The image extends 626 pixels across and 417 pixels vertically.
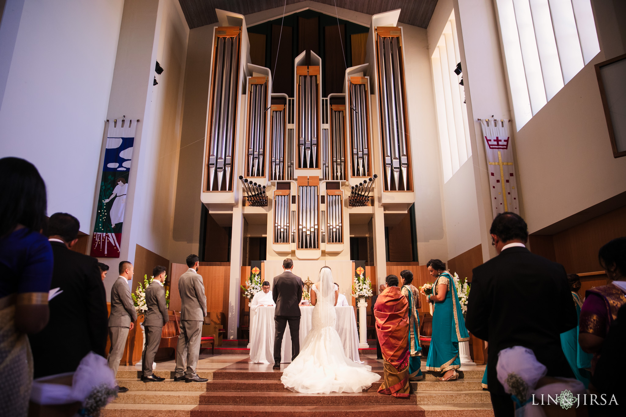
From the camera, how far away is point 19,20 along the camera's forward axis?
5559 millimetres

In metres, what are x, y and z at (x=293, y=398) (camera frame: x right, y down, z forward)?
(-0.19, 1.92, 4.24)

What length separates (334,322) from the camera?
515cm

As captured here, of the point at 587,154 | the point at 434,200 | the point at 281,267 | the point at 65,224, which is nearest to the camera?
the point at 65,224

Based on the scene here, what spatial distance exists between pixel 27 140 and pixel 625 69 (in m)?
7.23

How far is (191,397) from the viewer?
4.35 meters

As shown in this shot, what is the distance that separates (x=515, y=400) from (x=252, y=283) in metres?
7.27

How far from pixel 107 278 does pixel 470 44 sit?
26.2ft

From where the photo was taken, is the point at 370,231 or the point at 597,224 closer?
the point at 597,224

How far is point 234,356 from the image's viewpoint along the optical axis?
24.2 feet

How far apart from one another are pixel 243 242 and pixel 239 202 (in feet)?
3.33

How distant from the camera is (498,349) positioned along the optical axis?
1.97 meters

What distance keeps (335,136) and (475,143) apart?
3.56 meters

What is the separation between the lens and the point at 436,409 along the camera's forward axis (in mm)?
3934

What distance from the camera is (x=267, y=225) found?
965 cm

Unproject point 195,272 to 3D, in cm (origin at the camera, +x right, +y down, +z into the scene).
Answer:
(-136, 74, 487)

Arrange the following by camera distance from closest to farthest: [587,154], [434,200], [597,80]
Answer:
[597,80] → [587,154] → [434,200]

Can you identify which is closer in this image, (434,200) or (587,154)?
(587,154)

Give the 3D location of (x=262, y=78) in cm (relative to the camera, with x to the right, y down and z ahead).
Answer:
(-125, -321, 1044)

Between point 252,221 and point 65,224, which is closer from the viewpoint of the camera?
point 65,224

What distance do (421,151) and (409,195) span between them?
2.43m

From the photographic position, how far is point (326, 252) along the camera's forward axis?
30.4ft

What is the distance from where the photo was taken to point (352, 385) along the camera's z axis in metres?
4.41
